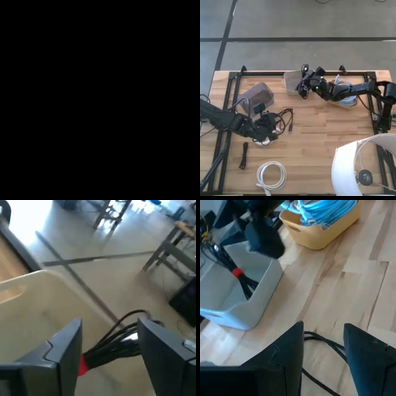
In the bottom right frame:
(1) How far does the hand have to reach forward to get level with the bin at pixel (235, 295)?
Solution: 311 mm
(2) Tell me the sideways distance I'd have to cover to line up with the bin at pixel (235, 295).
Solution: left 187 mm
